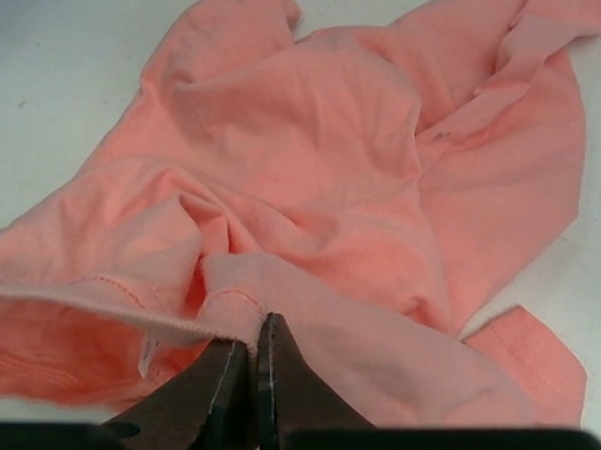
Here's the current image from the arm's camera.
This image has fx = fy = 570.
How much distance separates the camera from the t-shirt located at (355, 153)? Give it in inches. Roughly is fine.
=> 12
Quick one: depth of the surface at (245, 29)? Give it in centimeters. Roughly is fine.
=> 34
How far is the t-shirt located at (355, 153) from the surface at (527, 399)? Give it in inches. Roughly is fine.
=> 6
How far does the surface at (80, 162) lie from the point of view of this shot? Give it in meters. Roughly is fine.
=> 0.37
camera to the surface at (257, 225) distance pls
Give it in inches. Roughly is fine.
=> 11
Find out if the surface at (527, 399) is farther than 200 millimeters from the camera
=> Yes.
